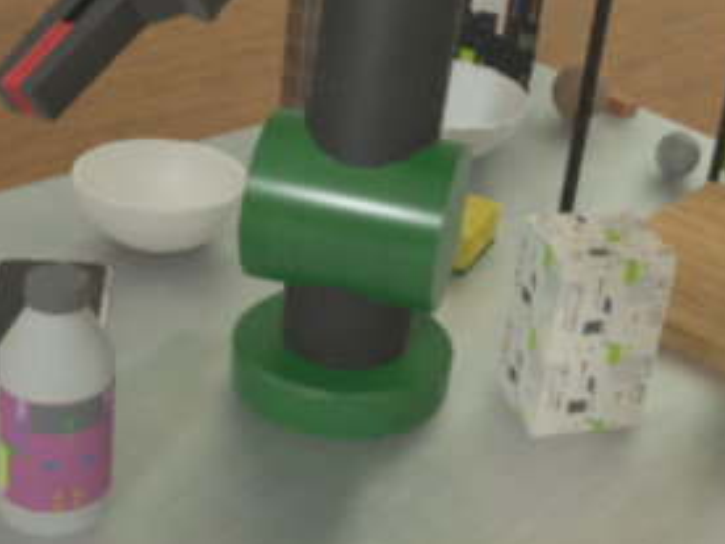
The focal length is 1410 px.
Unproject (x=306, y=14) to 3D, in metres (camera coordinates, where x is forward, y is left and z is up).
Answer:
(2.511, 0.094, 0.448)

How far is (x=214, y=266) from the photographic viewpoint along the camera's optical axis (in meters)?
1.063

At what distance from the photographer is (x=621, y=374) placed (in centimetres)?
90.0

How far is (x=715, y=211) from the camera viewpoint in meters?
1.197

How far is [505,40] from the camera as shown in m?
1.380

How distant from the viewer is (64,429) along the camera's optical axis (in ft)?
2.493

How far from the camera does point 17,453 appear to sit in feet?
2.527

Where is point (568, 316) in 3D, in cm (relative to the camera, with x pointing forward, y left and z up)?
(86.4, -12.6, -2.8)

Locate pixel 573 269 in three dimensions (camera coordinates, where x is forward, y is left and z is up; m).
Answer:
(0.848, -0.127, 0.001)

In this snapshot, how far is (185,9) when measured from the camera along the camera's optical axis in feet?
1.310

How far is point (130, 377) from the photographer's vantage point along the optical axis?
0.929 meters

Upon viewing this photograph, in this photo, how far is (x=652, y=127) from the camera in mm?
1403
